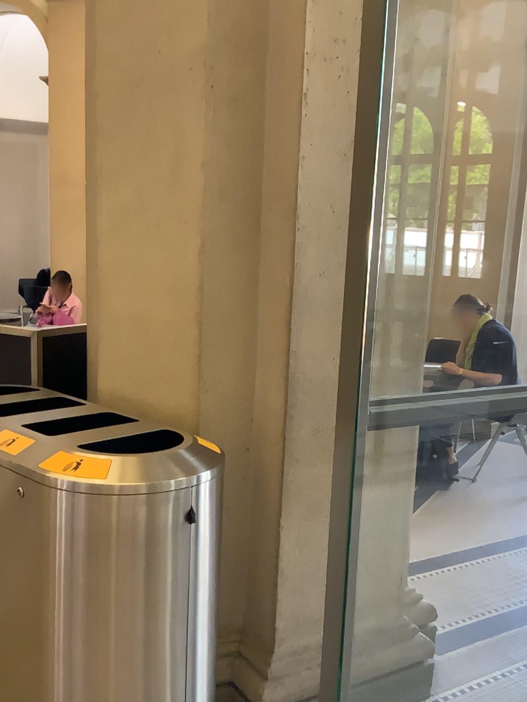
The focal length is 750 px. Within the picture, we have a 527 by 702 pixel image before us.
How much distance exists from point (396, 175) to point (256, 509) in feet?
3.72

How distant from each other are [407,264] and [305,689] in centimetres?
138

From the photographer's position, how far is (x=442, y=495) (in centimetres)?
476

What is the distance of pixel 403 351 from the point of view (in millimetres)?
2436

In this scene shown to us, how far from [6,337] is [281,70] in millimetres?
1493

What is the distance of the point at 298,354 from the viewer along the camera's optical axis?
7.36 feet

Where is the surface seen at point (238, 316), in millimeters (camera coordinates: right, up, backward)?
(-76, 106, -2323)

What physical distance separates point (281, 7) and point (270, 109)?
0.27m

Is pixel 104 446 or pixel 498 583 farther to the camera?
pixel 498 583

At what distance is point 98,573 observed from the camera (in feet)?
5.82

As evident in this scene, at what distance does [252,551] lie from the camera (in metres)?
2.40

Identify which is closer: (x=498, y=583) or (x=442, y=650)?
(x=442, y=650)

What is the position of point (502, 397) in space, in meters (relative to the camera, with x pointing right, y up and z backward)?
(0.69, -0.13, -2.16)

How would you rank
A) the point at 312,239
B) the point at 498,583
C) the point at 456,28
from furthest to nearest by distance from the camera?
the point at 498,583 → the point at 456,28 → the point at 312,239

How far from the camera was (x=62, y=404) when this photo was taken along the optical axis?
8.24ft

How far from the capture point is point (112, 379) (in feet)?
8.53

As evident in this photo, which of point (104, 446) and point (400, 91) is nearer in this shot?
point (104, 446)

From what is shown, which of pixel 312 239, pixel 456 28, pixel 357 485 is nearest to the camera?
pixel 357 485

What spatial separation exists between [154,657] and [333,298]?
1.10 m

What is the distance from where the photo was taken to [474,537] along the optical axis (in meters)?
4.07

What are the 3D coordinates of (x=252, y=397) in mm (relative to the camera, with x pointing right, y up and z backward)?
(-34, -146, -2360)

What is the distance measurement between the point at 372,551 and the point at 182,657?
2.69 feet

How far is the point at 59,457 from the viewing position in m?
1.85
